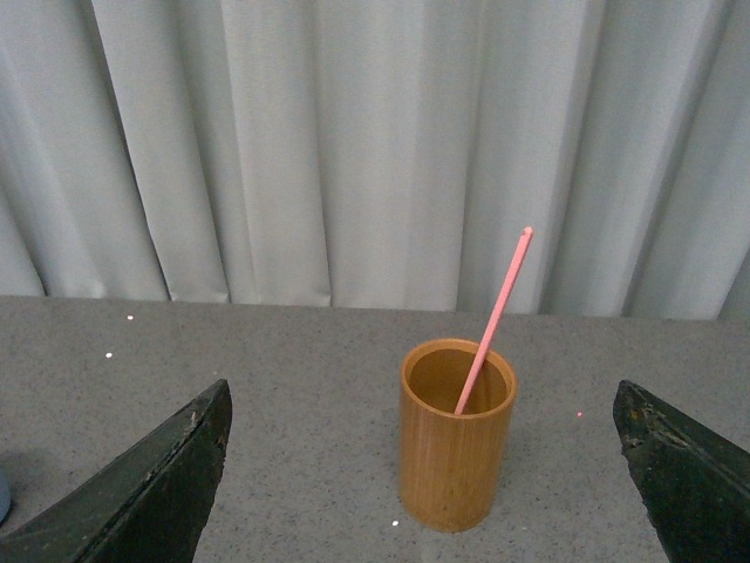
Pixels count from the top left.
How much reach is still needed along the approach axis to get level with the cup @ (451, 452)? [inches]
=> 5.5 inches.
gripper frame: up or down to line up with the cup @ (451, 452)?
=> Down.
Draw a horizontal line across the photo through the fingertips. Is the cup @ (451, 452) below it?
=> Yes.
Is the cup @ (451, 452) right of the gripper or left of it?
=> Right.
